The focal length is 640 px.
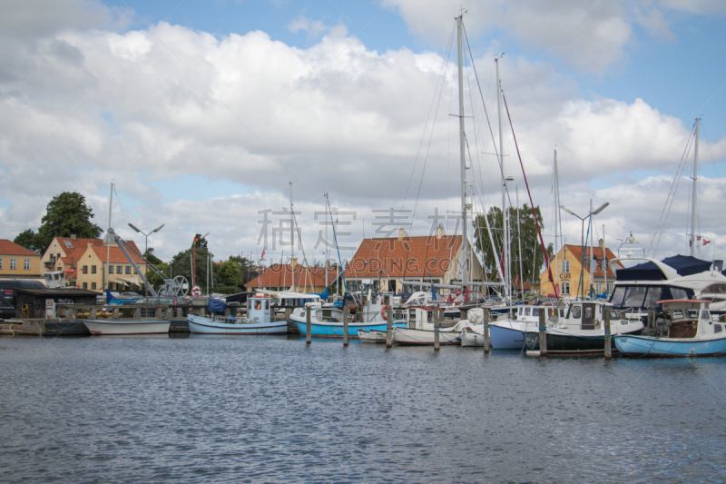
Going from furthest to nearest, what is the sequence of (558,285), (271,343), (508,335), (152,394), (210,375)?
(558,285) → (271,343) → (508,335) → (210,375) → (152,394)

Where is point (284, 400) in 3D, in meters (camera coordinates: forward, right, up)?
(23.53, -2.88, -5.83)

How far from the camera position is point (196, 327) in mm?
54312

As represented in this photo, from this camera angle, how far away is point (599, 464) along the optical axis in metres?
15.5

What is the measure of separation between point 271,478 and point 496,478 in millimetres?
5047

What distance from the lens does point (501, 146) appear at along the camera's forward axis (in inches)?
2073

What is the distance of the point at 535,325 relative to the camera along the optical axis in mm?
37031

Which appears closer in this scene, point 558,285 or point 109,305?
point 109,305

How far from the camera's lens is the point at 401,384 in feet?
88.2

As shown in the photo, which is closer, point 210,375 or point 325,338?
point 210,375

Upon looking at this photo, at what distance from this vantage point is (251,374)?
30.4 meters

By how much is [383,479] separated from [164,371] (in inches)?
771

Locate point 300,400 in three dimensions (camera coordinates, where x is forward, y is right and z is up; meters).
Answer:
(23.67, -2.30, -5.83)

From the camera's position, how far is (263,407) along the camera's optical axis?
73.4ft

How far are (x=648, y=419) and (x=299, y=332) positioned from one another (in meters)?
36.8

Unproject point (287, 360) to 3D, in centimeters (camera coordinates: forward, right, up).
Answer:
(3603, -426, -663)

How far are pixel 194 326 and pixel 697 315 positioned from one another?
125 ft

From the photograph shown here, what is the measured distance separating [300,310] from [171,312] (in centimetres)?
1245

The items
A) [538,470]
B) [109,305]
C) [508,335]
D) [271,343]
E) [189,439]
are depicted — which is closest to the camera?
[538,470]

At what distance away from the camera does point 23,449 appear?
54.5 ft

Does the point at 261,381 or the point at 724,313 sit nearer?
the point at 261,381

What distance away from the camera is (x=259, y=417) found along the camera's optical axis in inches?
816

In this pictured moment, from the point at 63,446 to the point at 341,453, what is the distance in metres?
7.42
